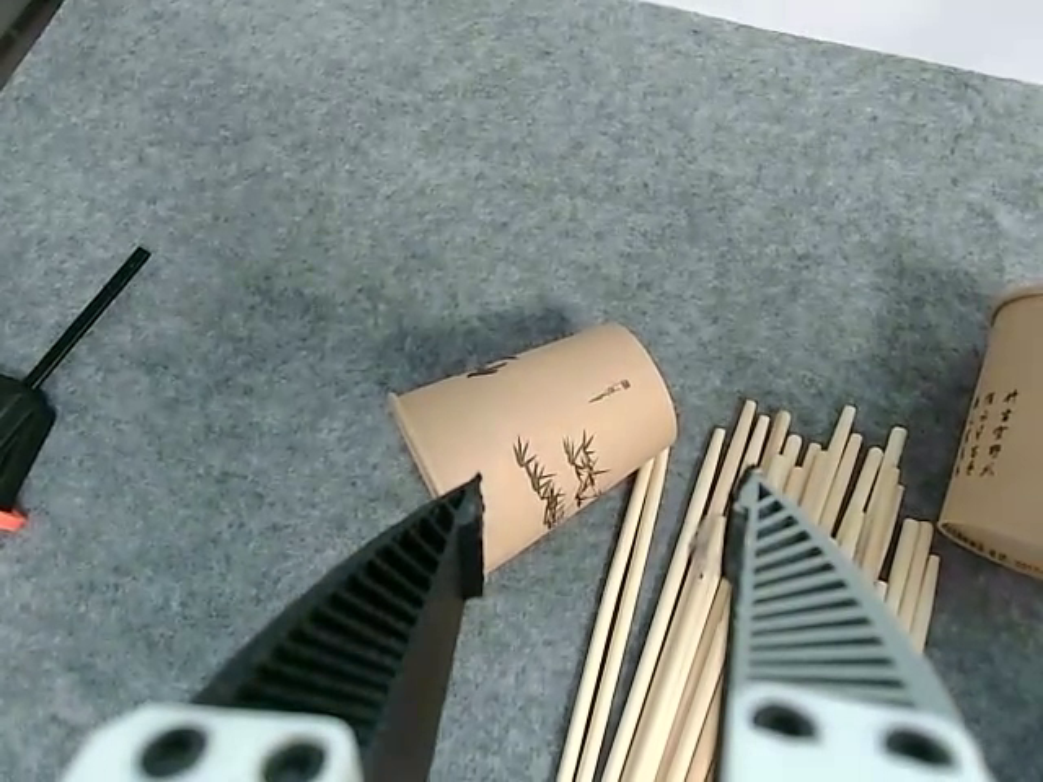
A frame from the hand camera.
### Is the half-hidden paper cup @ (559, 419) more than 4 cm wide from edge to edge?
Yes

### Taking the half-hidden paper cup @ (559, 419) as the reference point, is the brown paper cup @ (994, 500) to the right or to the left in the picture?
right

